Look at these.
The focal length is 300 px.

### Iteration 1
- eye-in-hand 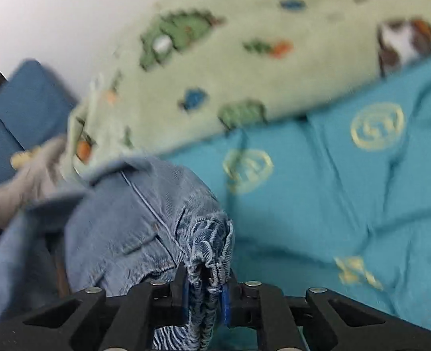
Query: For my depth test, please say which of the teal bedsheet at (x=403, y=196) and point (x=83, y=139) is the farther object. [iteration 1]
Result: point (x=83, y=139)

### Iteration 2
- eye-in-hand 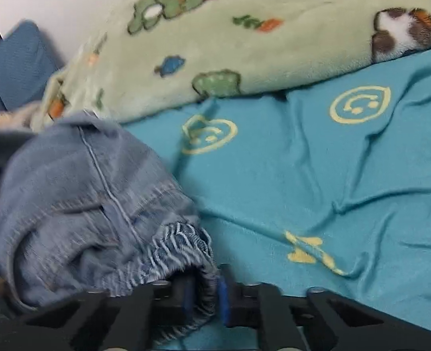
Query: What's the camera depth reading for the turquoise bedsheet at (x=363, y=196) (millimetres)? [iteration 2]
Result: 175
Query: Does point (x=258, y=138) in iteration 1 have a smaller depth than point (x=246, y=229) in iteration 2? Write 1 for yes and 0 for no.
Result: 0

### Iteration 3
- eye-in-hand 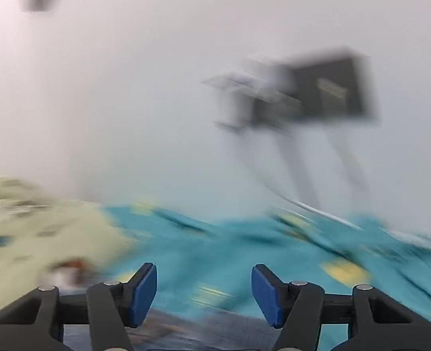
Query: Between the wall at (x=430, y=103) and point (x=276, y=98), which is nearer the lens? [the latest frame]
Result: wall at (x=430, y=103)
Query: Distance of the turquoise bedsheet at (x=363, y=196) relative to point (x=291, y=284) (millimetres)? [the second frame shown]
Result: 75

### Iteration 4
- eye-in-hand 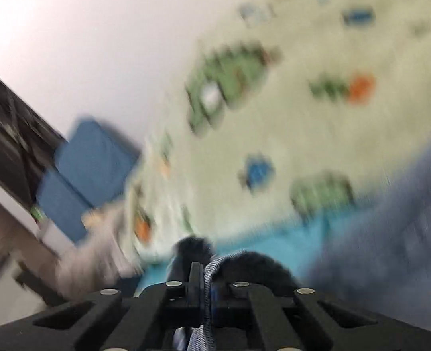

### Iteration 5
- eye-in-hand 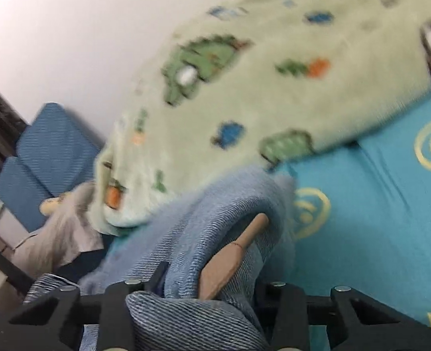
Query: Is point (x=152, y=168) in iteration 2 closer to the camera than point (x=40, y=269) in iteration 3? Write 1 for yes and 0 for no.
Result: 1
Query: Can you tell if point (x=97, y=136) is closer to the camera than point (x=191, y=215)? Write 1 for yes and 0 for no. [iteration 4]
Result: 0
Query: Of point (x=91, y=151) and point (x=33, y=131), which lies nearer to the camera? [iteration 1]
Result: point (x=91, y=151)
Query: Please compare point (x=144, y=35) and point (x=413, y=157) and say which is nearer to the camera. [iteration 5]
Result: point (x=413, y=157)
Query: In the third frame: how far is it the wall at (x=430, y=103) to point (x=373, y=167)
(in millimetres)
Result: 118
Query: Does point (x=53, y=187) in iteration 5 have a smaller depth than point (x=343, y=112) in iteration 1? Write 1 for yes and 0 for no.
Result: 0
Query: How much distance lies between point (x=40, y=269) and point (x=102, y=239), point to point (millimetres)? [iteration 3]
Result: 124
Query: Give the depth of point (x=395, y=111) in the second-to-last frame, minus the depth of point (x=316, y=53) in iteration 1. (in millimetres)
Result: -137
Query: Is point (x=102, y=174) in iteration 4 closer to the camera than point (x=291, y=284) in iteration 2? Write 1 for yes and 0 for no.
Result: 0
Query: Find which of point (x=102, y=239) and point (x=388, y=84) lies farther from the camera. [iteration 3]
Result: point (x=102, y=239)
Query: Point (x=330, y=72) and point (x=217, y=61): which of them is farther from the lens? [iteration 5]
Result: point (x=217, y=61)
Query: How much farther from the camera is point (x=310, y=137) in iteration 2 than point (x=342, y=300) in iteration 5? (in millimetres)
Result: 197
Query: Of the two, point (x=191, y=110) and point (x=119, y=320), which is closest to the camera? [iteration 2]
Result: point (x=119, y=320)
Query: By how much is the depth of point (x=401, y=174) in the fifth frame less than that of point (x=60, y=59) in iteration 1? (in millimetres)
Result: 783
